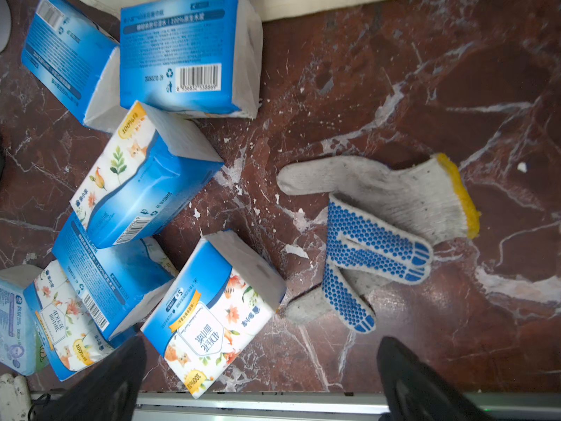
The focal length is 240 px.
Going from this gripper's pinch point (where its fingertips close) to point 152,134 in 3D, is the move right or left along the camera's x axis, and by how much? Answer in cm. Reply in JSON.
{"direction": "left", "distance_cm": 10.4}

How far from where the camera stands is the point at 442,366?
238 millimetres

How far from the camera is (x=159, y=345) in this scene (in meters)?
0.234

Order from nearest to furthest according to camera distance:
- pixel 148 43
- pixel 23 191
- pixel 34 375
pixel 148 43 < pixel 23 191 < pixel 34 375

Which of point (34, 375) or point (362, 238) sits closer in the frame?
point (362, 238)

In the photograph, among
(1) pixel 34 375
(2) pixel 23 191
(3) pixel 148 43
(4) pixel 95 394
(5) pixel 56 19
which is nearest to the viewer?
(4) pixel 95 394

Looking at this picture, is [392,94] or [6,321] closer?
[392,94]

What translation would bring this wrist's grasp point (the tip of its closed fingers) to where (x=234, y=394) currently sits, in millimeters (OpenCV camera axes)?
(-54, 172, 207)

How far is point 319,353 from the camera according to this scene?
0.268 metres

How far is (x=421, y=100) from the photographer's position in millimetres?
228

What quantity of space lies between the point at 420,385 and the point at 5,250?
2.178ft

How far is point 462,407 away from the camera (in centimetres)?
6.5

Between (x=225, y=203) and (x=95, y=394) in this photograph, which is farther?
(x=225, y=203)

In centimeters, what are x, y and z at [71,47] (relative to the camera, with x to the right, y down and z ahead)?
(-22.7, -16.5, 23.7)

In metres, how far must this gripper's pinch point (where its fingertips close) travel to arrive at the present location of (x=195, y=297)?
0.143

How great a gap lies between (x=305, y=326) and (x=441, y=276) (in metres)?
0.142

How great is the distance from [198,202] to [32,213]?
1.140 ft

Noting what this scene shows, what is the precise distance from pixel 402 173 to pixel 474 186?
0.199 feet

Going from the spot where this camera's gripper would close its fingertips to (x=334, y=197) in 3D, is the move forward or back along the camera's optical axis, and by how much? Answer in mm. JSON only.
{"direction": "forward", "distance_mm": 143}

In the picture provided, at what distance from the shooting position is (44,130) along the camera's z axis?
358mm

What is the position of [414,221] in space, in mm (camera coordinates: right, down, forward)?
(121, 10, 228)

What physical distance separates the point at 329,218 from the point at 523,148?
163mm

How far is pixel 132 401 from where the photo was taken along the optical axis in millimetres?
80

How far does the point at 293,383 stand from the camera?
278 mm

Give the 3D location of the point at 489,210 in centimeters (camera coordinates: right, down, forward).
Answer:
(17.9, 0.0, 22.1)

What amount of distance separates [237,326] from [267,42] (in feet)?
0.896

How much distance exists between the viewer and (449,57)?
0.220 meters
